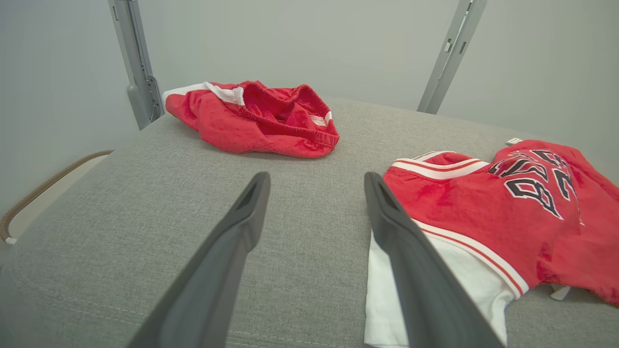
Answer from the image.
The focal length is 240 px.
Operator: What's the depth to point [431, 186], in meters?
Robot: Maybe 0.279 meters.
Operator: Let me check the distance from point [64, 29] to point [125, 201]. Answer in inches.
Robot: approx 22.0 inches
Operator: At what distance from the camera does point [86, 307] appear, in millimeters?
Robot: It's about 171 millimeters away.
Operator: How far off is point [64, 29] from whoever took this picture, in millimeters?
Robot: Looks like 490 millimeters.
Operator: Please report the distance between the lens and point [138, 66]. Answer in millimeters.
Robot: Somewhere near 765 millimeters.
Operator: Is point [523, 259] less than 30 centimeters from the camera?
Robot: Yes
